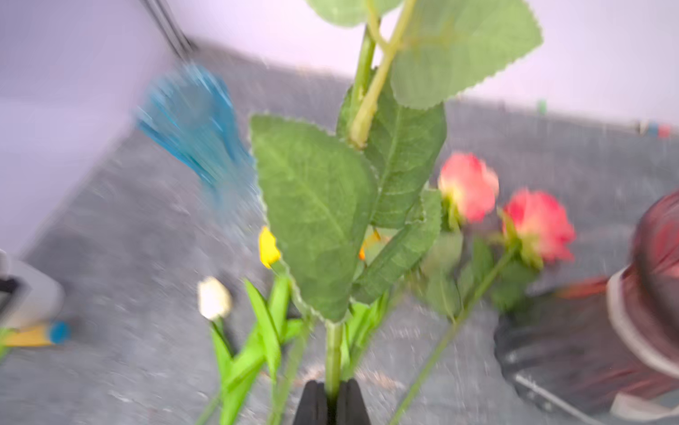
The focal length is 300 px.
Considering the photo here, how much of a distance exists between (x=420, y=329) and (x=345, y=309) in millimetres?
300

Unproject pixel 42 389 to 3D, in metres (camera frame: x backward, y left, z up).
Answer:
(-0.352, 0.371, -0.205)

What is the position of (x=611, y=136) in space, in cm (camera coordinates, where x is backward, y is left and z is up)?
(-44.6, -37.8, 9.7)

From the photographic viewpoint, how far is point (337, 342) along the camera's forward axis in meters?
0.08

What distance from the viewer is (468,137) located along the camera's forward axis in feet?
1.55

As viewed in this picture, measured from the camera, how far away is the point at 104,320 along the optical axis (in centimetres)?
38.7

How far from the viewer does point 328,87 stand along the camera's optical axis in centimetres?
56.0

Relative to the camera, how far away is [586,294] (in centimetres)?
20.7

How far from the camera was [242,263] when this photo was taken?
0.41 meters

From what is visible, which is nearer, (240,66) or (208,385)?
(208,385)

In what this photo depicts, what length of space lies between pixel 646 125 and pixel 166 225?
27.25 inches

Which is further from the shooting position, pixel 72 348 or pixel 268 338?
pixel 72 348

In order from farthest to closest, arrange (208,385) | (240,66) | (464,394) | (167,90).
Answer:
1. (240,66)
2. (208,385)
3. (464,394)
4. (167,90)

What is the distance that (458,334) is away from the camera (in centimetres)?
33.9

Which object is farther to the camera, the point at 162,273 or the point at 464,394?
the point at 162,273

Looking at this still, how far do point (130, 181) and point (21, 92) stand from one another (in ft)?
0.63

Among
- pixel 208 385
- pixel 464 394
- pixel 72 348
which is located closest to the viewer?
pixel 464 394

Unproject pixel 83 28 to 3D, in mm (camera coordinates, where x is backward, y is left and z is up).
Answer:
(-519, 444, 295)

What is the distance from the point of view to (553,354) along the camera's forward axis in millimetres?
226

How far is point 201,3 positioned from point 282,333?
583mm

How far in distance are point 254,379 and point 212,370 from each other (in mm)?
56

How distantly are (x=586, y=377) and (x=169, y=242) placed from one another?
48.1cm

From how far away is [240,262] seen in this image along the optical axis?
1.335 feet
